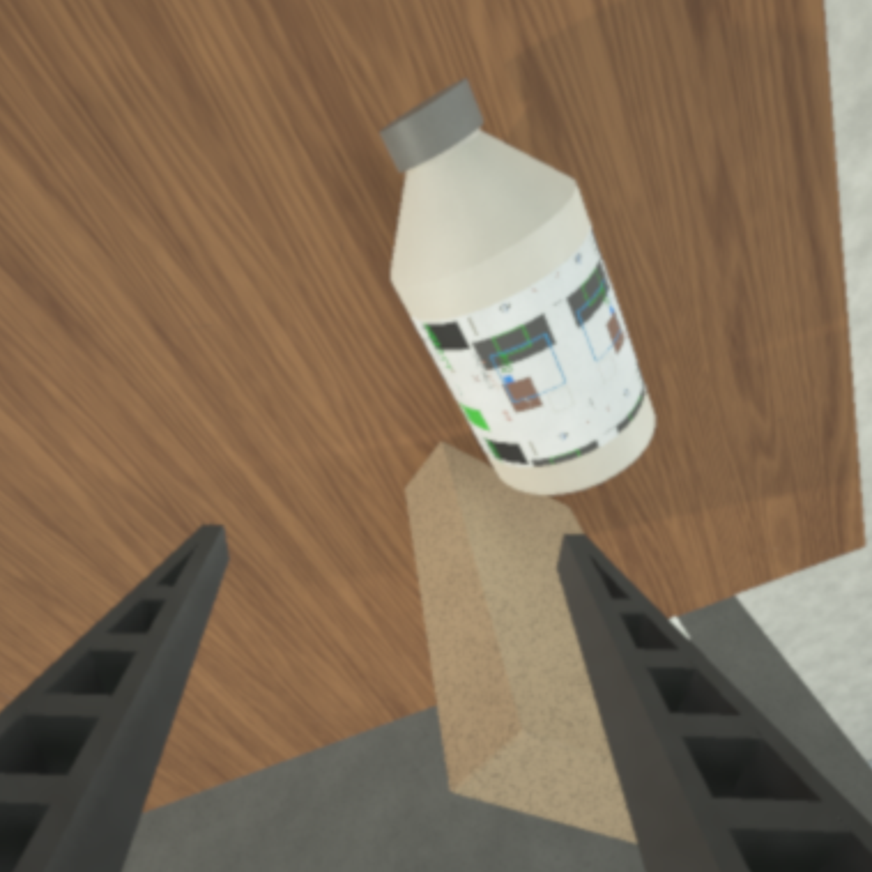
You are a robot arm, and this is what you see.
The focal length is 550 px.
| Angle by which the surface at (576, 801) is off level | 0° |
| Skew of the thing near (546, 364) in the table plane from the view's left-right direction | 64° |
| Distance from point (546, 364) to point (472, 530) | 7 centimeters |
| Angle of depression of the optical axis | 58° |
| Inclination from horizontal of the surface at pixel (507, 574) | 90° |
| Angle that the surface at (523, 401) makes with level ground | 21° |
